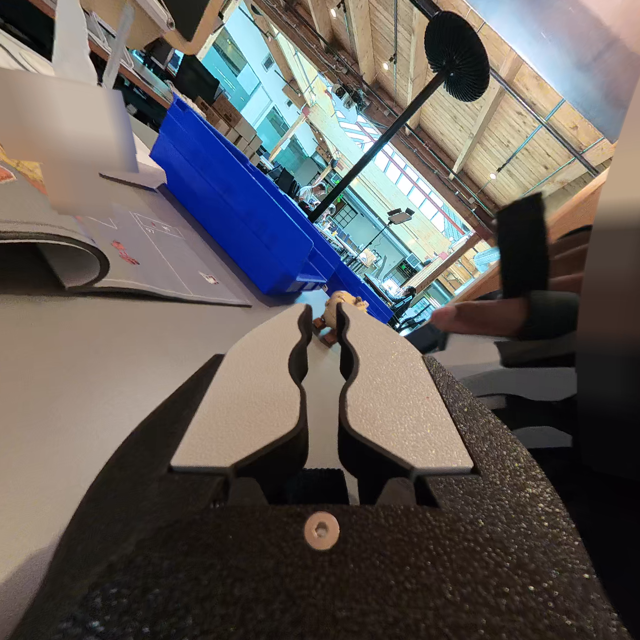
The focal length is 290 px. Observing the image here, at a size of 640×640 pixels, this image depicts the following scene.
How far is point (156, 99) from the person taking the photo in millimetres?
1738

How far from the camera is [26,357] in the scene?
0.135 metres

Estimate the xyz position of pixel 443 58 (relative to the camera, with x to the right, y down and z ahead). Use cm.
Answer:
(60.4, -126.3, 147.1)

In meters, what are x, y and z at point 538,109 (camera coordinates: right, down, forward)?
(2.489, -2.363, 3.379)

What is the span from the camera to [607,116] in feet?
5.446

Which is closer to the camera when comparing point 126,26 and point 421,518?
point 421,518

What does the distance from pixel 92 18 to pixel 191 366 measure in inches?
83.32

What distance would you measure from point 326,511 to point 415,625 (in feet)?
0.062

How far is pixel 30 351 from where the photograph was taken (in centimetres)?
13.9

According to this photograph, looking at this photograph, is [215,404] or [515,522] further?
[215,404]

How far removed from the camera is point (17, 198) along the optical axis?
14.9 cm

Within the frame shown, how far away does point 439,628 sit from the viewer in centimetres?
3.7

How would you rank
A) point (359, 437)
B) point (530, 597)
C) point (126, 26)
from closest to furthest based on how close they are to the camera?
point (530, 597), point (359, 437), point (126, 26)

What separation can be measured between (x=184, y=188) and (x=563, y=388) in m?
0.480

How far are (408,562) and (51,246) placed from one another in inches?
9.29

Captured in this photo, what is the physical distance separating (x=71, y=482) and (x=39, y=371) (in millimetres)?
54

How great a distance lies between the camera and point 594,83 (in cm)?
167.6

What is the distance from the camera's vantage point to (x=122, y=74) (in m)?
1.656

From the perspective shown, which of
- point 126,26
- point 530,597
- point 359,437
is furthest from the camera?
point 126,26

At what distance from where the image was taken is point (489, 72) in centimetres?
136.0

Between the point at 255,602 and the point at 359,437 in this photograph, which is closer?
the point at 255,602

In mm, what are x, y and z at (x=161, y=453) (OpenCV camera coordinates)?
(-35, 30, 64)

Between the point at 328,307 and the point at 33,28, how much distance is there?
5.871 feet
